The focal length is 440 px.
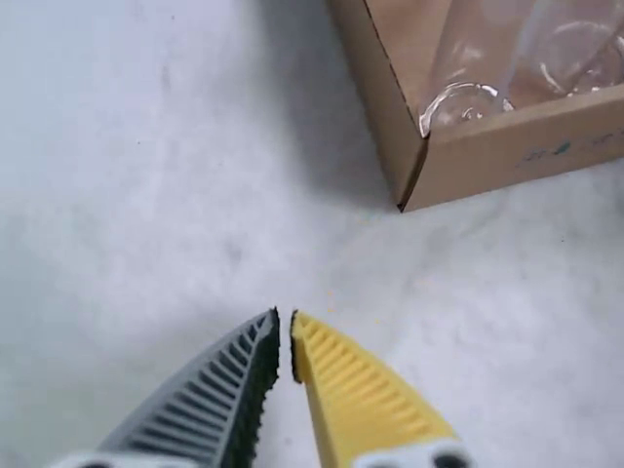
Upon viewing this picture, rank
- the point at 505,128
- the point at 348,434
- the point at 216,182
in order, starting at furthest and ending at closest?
the point at 216,182 → the point at 505,128 → the point at 348,434

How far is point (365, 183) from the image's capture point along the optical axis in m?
0.186

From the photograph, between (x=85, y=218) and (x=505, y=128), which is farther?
(x=85, y=218)

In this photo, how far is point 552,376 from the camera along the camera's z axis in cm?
16.0

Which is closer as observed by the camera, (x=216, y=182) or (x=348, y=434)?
(x=348, y=434)

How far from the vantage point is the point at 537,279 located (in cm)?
16.9

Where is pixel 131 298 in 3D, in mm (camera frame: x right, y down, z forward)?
(-74, 25, 180)

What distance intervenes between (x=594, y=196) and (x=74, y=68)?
0.776 ft

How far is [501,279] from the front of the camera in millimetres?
170

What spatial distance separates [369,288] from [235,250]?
57 millimetres

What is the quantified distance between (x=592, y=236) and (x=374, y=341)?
0.094 metres

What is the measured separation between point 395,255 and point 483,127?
0.199 feet

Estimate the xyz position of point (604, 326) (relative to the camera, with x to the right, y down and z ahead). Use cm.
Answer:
(10.8, 3.3, 16.4)

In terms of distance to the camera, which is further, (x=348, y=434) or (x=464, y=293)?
(x=464, y=293)

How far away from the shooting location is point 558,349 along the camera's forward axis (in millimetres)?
162

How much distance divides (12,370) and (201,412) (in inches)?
5.20

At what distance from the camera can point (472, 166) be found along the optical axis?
16.0 centimetres

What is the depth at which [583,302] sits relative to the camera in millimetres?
166

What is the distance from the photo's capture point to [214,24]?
8.19 inches

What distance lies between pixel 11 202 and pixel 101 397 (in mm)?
96

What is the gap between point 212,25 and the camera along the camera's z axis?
0.683 ft

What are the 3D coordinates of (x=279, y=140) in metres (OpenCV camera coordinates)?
(-0.015, -0.042, 0.193)

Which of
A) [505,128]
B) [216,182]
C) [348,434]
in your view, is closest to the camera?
[348,434]
